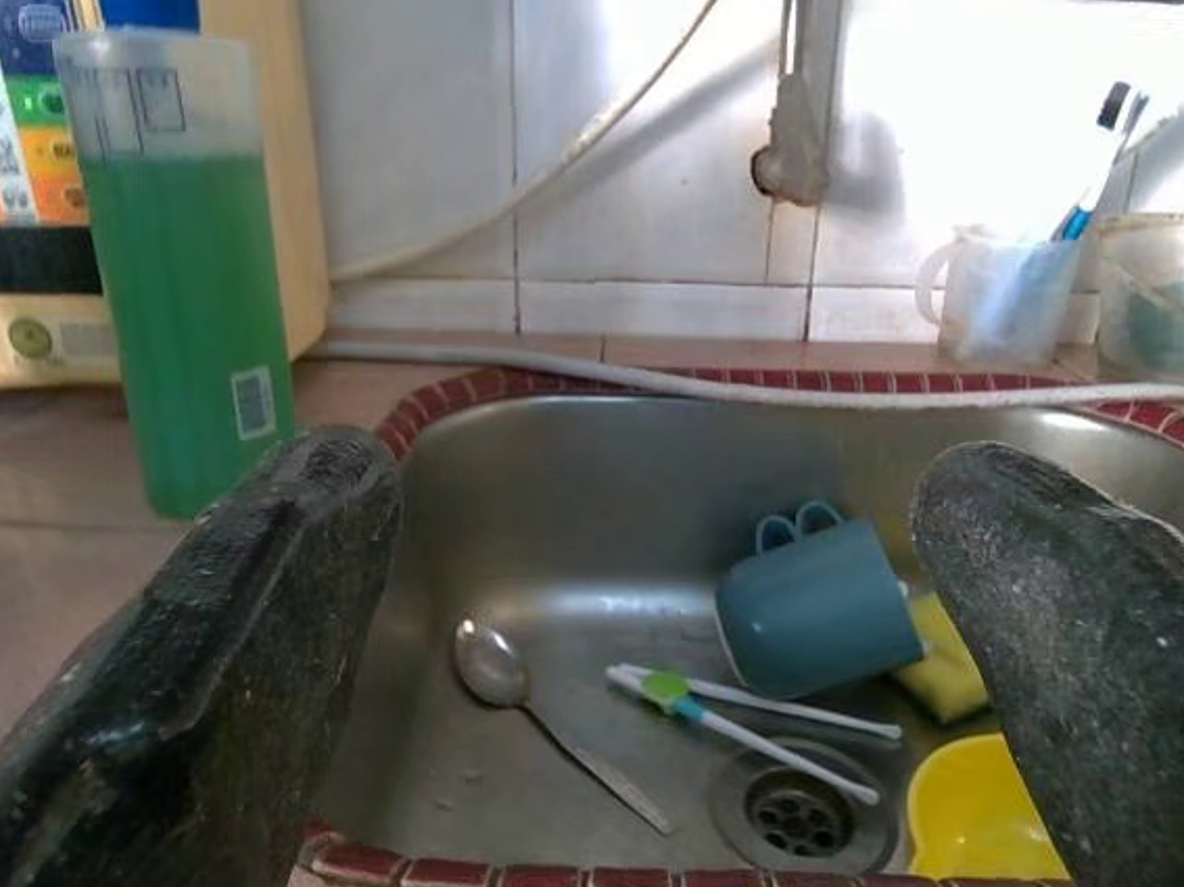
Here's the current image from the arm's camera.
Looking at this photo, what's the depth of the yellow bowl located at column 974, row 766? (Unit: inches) 13.7
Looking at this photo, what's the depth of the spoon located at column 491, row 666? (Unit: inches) 18.3
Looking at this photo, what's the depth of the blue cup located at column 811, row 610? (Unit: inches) 16.8
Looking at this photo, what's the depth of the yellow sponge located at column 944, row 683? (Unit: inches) 17.6
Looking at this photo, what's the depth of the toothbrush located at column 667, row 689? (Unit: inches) 18.0
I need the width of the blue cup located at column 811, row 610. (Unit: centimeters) 9.4
